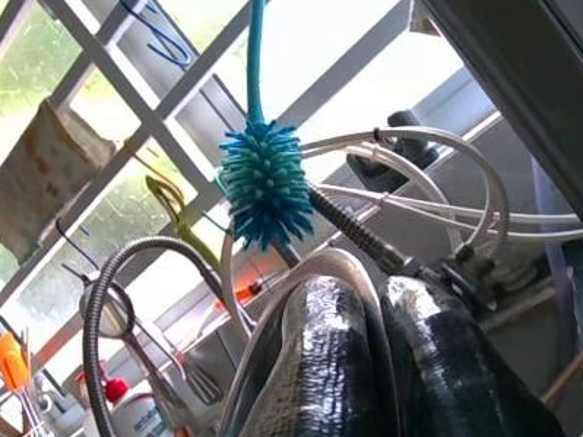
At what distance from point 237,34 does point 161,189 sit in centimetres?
19.5

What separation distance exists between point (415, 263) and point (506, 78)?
0.151 meters

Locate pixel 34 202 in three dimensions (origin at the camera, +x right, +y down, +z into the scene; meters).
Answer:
(-0.338, -0.020, 0.778)

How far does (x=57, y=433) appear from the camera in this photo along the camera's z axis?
0.856 meters

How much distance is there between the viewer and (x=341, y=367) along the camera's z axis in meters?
0.065

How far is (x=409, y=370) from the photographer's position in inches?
2.70

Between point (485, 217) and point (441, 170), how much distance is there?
167 millimetres

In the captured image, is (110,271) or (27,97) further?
(27,97)

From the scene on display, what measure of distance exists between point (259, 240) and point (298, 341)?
33.1cm

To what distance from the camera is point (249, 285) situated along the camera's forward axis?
0.694 metres

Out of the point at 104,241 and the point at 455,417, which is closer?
the point at 455,417

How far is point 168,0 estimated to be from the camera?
68.6 cm

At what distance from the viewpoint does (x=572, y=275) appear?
428mm

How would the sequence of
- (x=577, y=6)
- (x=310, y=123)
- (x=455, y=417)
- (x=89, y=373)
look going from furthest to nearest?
(x=310, y=123)
(x=89, y=373)
(x=577, y=6)
(x=455, y=417)

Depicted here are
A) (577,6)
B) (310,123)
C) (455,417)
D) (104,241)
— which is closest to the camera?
(455,417)

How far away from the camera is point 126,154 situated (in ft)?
2.320

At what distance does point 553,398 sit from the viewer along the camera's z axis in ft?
1.041

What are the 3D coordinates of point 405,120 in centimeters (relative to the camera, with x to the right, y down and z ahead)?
(11.0, -9.4, 56.3)

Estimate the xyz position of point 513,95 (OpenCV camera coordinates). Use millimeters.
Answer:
(103, -57, 268)

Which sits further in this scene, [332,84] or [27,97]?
[27,97]

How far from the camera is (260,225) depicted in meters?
0.399

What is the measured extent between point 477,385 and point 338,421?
0.053 ft

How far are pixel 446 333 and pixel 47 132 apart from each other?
748mm
